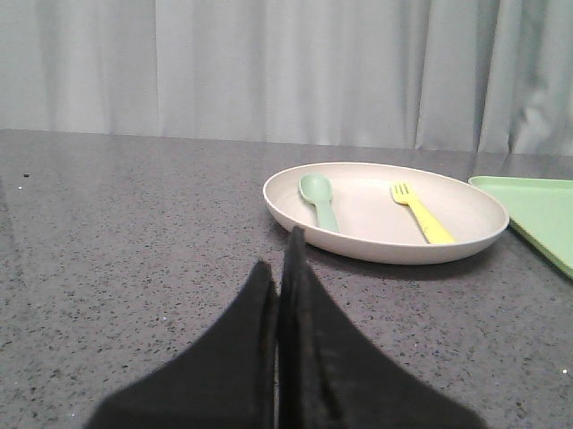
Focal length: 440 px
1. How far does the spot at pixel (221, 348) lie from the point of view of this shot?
Roughly 7.6 cm.
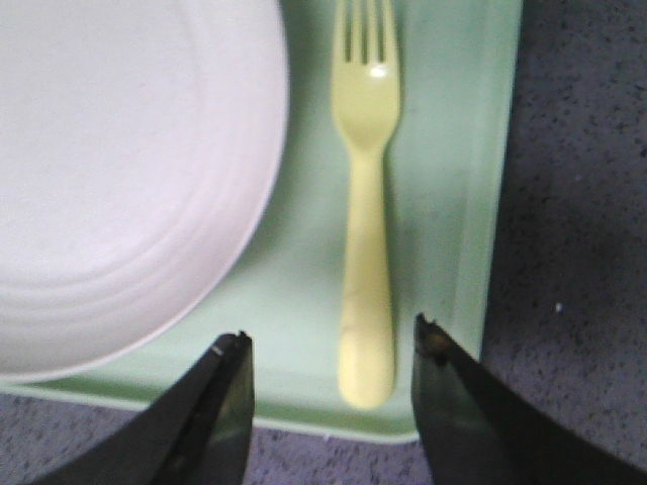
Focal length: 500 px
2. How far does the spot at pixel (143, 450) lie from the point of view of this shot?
Roughly 6.9 cm.
